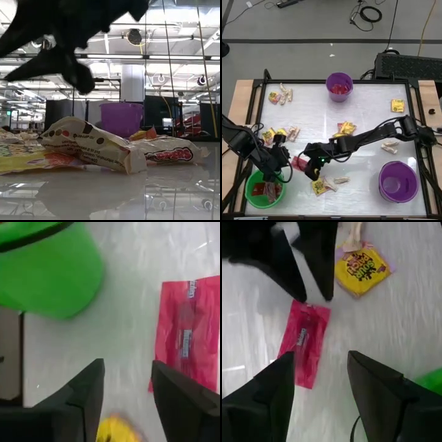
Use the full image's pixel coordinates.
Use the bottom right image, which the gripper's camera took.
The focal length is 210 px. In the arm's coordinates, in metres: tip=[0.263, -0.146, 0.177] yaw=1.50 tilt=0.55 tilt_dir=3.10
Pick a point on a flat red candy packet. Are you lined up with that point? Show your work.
Flat red candy packet: pixel (304, 341)
Spot straight below the gripper: (312, 368)
Error right in the picture ≈ -0.012 m
Error up in the picture ≈ 0.037 m
Picture right, in the arm's axes = (cos(yaw), sin(yaw)) = (cos(1.50), sin(1.50)) = (0.071, 0.997)
Picture up, in the arm's axes = (-sin(yaw), cos(yaw)) = (-0.997, 0.071)
Move = error right · picture right + error up · picture up = -0.012 · (0.071, 0.997) + 0.037 · (-0.997, 0.071) = (-0.038, -0.009) m
Goal = tip + move = (0.263, -0.146) + (-0.038, -0.009) = (0.225, -0.155) m
Length of the move = √((-0.038)² + (-0.009)²) = 0.039 m
Lined up (within 0.02 m)? 0.039 ≥ 0.02, so no
